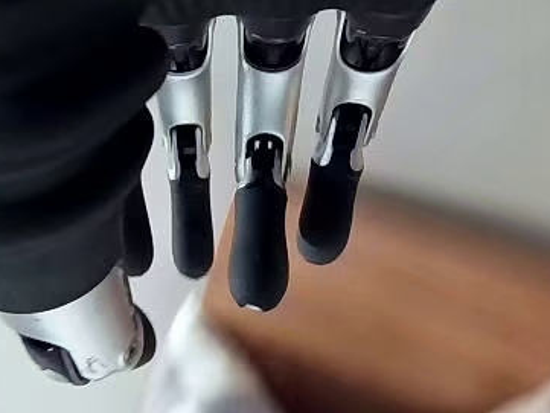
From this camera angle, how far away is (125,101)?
61 millimetres

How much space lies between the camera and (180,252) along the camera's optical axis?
159mm

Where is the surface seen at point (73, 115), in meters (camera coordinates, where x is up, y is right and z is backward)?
(0.011, -0.025, -0.055)

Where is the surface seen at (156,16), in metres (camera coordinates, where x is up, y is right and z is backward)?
(0.026, -0.016, -0.065)

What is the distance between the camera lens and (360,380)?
395 millimetres

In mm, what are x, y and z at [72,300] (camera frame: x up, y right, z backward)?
(-17, -36, -77)

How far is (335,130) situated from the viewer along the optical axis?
14.7cm

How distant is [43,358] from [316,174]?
98 millimetres

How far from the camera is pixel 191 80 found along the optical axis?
13.7cm

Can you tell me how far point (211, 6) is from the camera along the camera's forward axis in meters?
0.072

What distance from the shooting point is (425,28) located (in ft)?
1.043

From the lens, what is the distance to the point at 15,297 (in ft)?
0.234

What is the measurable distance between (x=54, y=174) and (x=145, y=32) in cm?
2.2

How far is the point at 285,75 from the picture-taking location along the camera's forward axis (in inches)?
5.63
